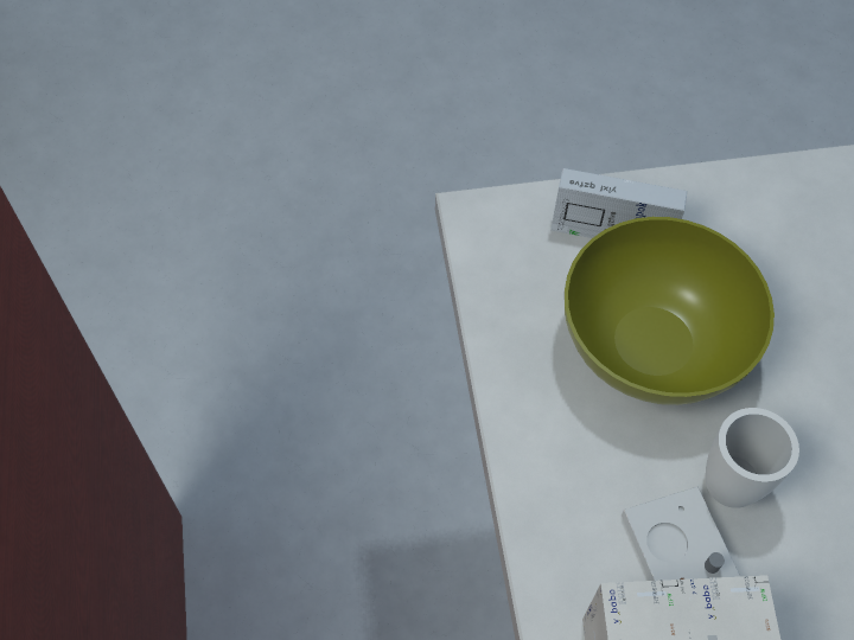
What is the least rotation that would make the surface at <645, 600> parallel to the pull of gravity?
90°
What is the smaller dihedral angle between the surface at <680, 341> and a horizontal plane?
0°
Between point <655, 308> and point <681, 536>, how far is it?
0.197m
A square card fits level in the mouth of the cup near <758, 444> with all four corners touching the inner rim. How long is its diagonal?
0.046m
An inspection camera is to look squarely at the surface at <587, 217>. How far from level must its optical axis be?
0°
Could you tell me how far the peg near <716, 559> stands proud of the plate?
0.015m
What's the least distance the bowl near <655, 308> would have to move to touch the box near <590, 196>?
0.011m
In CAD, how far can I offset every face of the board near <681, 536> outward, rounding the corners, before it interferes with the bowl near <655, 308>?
0.062m
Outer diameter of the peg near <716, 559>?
0.011m
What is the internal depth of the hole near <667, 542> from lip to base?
0.004m
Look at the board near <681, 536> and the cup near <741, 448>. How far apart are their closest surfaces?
0.008m
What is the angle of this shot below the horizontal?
60°
